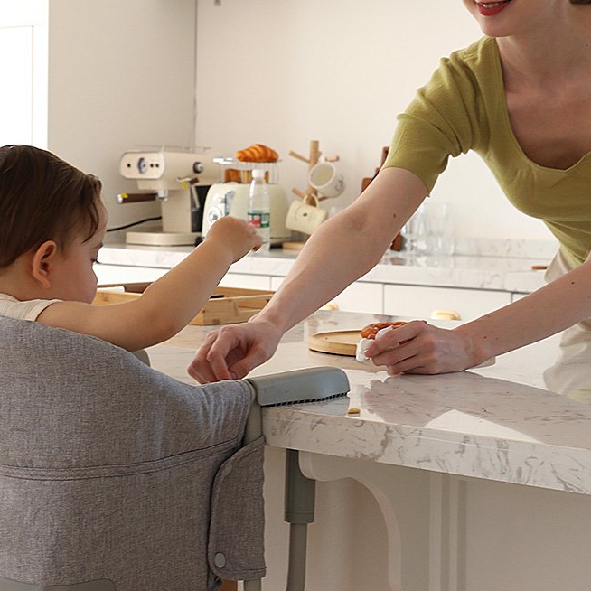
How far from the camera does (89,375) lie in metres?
1.11

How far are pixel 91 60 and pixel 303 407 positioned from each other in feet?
10.3

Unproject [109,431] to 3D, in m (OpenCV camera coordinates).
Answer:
(-0.18, 0.13, 1.12)

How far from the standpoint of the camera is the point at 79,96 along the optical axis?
4114 millimetres

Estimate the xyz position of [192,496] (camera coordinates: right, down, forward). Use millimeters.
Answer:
(-103, 200, 1176)

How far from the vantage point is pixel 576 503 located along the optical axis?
131cm

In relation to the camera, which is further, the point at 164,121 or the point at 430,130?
the point at 164,121

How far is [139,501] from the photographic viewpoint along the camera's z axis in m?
1.14

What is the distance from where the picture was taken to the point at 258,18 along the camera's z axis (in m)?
4.43

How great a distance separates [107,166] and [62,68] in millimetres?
405

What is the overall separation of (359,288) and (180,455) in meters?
2.33

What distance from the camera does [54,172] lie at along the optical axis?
1.35 m

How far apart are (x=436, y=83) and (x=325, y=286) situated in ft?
1.20

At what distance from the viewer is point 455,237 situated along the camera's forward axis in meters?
4.00

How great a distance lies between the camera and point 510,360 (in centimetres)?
157

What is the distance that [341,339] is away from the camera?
1.64m

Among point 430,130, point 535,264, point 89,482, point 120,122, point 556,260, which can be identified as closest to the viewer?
point 89,482

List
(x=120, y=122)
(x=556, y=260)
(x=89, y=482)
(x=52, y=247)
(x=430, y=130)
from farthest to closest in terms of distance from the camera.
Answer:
(x=120, y=122), (x=556, y=260), (x=430, y=130), (x=52, y=247), (x=89, y=482)

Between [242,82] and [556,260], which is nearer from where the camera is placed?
[556,260]

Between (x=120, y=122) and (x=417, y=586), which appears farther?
(x=120, y=122)

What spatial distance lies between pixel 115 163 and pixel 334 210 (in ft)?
2.73

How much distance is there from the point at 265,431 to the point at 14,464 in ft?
0.84

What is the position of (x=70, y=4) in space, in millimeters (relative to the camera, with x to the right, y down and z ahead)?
(-774, -1004, 4047)
